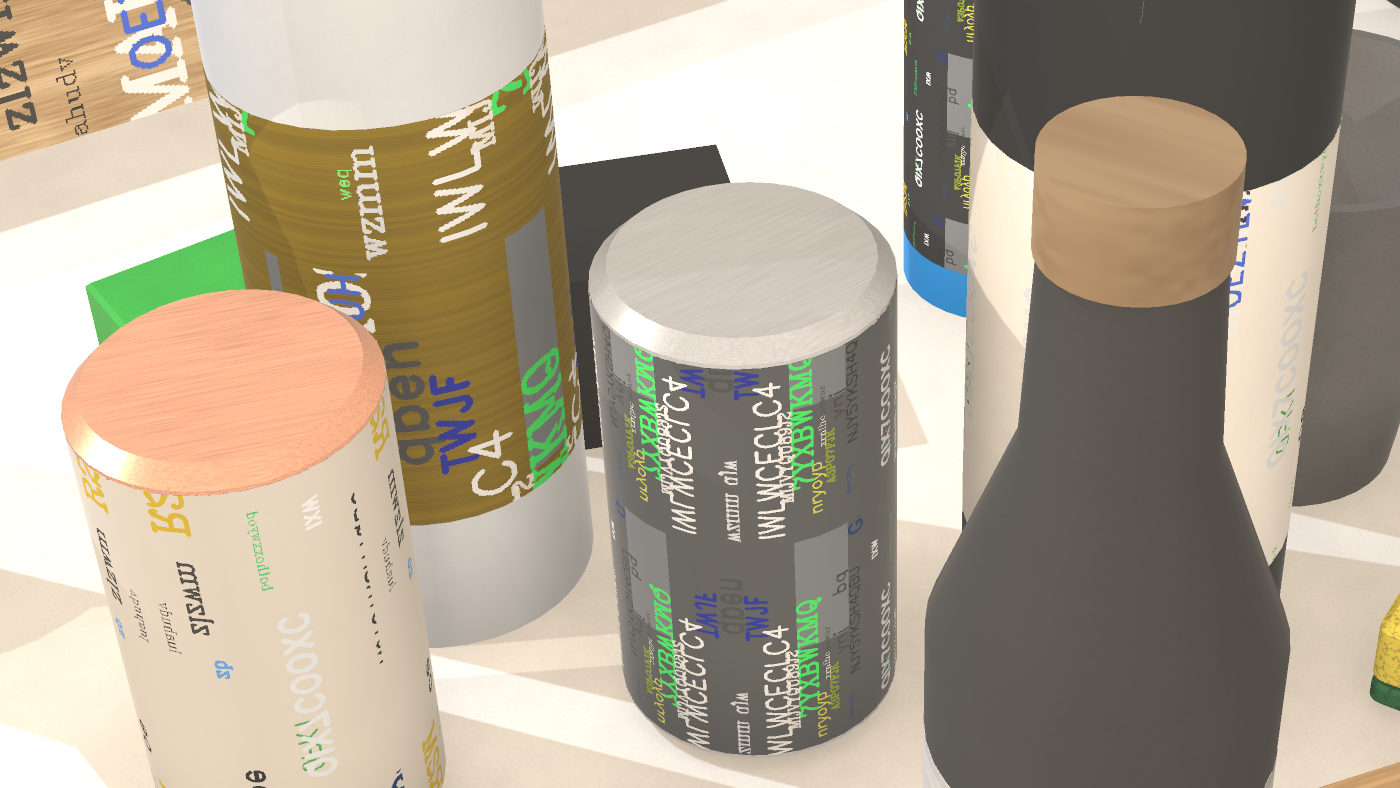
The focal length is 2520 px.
Am I right that the bottle at 1115,493 is closer to the camera than the spot at pixel 351,745, or not?
Yep
What is the depth value of the can at 257,545?
It's roughly 49.9 centimeters from the lens.
Could you work out the distance between the can at 257,545 and the bottle at 1115,493?
Just about 19.2 centimeters.
Distance of the spot at pixel 249,122 from the lens?
53.9 centimeters, roughly.
